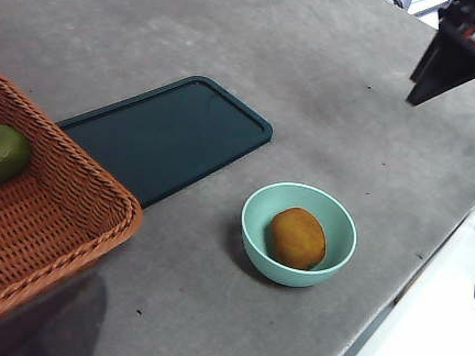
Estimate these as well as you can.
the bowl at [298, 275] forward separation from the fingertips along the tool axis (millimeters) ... 301
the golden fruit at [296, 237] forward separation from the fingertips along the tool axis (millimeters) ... 345
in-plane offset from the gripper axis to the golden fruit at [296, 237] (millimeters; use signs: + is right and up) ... [2, -177]
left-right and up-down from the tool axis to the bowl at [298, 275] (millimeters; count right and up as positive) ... [4, -193]
